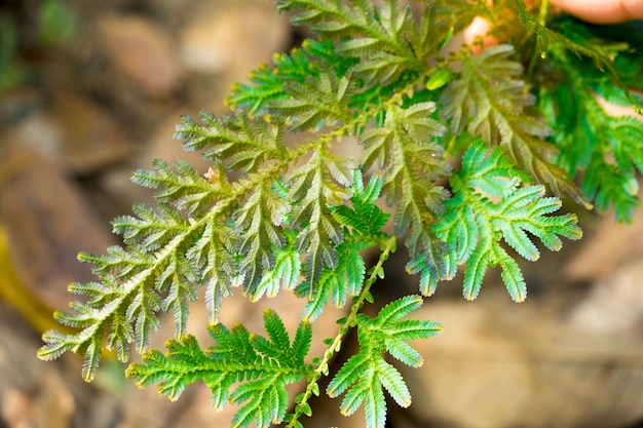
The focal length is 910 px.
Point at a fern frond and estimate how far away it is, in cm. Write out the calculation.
Position in the image: (412, 179)
Edges: (398, 107), (430, 287)
Size in the image = √((430 - 398)² + (287 - 107)²) = 183 px
True size ≈ 4.4 cm
Distance = focal length · true size / size in the image = 910 · 4.4 / 183 = 21.9 cm
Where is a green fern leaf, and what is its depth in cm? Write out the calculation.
Position in the image: (503, 115)
Edges: (462, 62), (585, 205)
Size in the image = √((585 - 462)² + (205 - 62)²) = 189 px
True size ≈ 4.8 cm
Distance = focal length · true size / size in the image = 910 · 4.8 / 189 = 23.1 cm
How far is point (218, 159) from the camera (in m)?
0.22
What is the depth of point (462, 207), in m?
0.23
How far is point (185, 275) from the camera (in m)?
0.21
